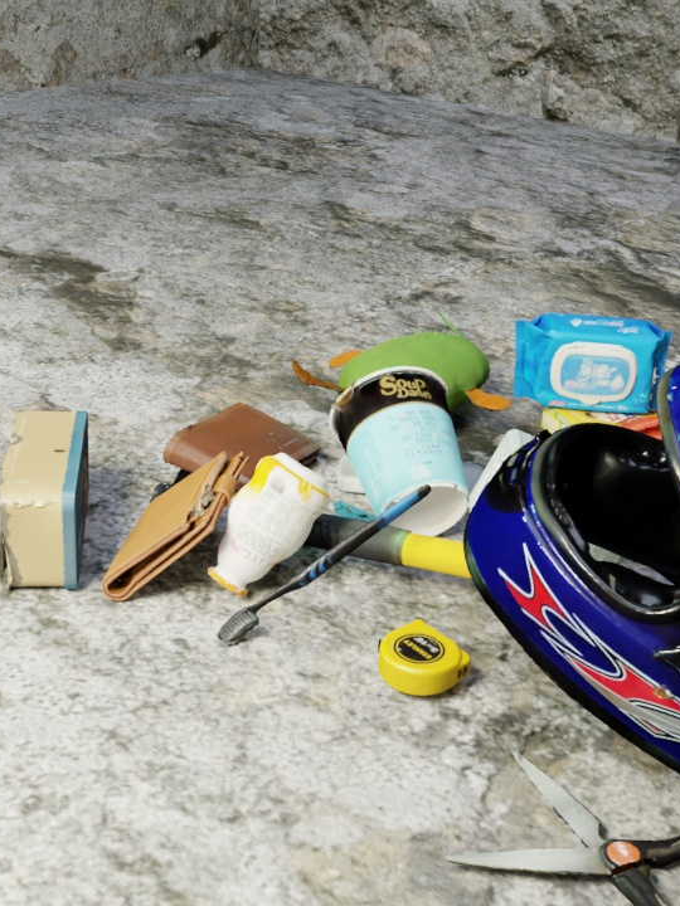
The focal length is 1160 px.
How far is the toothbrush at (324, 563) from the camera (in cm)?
83.8
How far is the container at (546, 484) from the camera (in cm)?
91.5
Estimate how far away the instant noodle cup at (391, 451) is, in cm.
98.7
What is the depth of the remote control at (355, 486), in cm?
106.4
